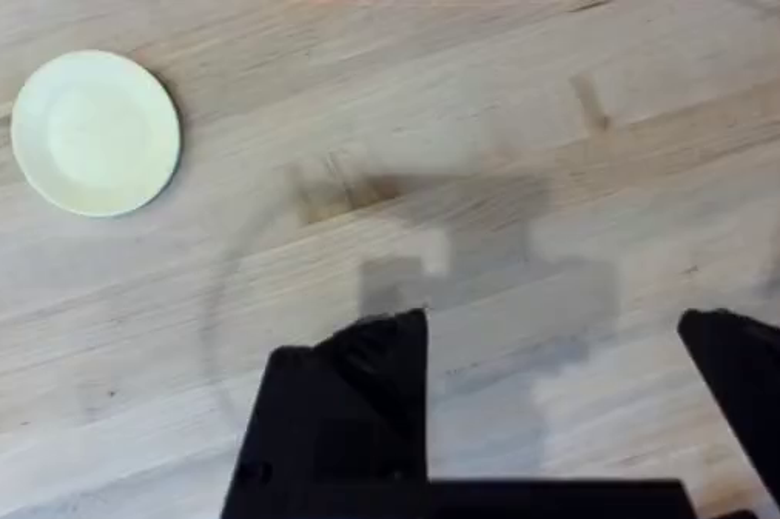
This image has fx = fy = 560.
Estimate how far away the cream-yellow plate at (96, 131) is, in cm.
39.3
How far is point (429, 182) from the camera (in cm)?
41.5
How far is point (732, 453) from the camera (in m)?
0.44
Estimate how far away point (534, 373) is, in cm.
43.0
